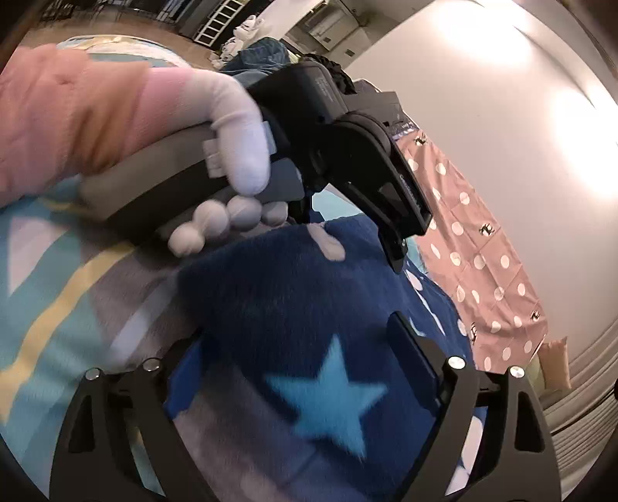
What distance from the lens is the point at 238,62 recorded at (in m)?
0.76

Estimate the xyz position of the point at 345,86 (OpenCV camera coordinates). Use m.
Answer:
(0.208, -0.869, 1.021)

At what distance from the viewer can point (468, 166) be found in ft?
3.45

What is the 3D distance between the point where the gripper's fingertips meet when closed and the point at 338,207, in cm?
28.7

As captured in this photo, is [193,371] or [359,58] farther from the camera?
[359,58]

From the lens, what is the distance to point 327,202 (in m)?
0.38

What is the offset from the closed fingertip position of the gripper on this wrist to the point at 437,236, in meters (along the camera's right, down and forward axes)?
(0.580, -0.100, 0.797)

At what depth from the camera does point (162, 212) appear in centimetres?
9.4

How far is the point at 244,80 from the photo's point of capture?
0.62 m

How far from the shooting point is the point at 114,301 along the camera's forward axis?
0.266 ft

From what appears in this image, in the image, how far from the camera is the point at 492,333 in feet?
2.64

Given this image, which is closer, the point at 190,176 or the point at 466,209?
the point at 190,176

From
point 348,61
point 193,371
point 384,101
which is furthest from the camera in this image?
point 348,61

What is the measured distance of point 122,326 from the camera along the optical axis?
3.09 inches

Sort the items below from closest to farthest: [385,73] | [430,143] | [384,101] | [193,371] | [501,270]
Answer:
1. [193,371]
2. [384,101]
3. [501,270]
4. [430,143]
5. [385,73]

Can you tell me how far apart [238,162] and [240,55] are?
110.8cm

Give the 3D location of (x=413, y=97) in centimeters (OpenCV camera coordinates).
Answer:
(70.3, -100.5, 118.8)

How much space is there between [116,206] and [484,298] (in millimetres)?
1244

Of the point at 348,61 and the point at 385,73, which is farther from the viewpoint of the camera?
the point at 348,61

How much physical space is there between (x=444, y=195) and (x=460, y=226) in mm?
174

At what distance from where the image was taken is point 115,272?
0.288 feet

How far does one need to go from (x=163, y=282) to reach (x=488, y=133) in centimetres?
162.4

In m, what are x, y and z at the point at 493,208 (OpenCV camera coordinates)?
(1.045, -0.235, 0.995)

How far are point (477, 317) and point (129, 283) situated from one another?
1.13m

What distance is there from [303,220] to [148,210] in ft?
0.51

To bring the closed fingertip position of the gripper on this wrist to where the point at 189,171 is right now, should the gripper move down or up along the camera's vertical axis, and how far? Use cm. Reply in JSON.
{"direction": "up", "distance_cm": 7.4}

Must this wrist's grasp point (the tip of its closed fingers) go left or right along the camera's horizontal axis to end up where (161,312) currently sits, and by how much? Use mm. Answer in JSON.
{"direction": "left", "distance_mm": 72}
